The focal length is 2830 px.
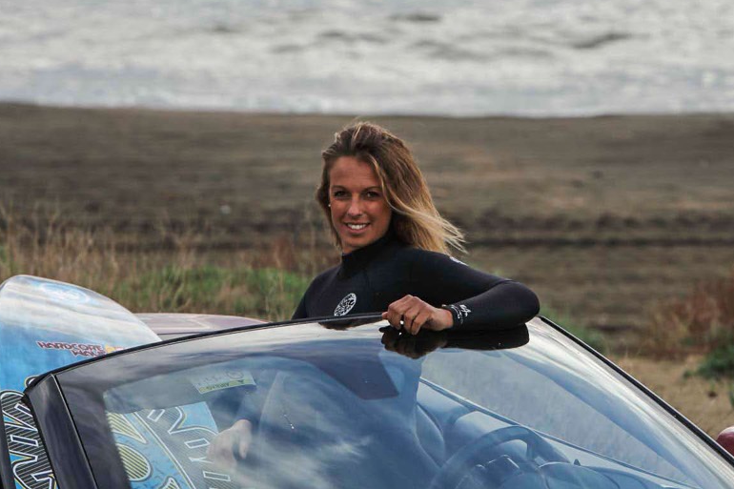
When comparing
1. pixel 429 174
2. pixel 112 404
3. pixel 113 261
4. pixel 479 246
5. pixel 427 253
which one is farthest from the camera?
pixel 429 174

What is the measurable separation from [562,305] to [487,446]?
19640 millimetres

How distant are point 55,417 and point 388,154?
127 inches

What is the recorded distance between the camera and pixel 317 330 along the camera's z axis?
19.6ft

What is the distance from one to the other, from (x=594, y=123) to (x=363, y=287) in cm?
4132

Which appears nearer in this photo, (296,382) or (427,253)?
(296,382)

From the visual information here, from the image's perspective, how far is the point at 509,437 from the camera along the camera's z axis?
18.6 feet

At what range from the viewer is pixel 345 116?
5059 centimetres

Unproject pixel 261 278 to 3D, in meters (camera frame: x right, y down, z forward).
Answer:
(-0.73, 0.24, 19.72)

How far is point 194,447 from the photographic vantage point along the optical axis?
5.23m

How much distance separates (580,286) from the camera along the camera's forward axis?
87.9ft

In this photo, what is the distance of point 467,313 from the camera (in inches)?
247

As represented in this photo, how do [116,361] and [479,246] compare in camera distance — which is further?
[479,246]

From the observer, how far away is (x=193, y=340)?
574 cm

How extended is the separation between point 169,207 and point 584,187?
6332 mm

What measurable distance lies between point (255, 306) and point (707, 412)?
3187 millimetres

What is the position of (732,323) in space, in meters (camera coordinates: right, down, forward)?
(2.84, 0.62, 22.02)

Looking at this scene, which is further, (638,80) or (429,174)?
(638,80)

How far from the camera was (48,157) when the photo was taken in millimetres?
40086

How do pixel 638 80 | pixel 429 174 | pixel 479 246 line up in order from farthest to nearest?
pixel 638 80 > pixel 429 174 > pixel 479 246

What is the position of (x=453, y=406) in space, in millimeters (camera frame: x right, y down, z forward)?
(175, 329, 5757)

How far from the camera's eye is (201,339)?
18.9ft

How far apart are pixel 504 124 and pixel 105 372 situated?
43381 mm
